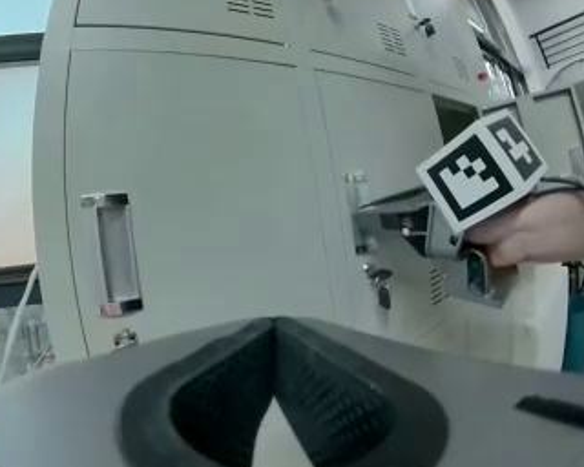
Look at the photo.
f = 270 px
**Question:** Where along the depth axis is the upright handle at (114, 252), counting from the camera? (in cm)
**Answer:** Looks like 21.4 cm.

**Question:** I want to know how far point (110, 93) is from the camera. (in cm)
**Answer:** It's roughly 20.4 cm from the lens.

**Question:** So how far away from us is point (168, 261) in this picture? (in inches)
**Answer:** It's about 9.4 in away.

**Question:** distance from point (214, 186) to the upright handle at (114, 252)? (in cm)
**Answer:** Just about 11.1 cm.

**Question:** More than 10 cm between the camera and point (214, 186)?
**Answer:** Yes

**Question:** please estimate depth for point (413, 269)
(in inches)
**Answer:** Approximately 16.3 in.

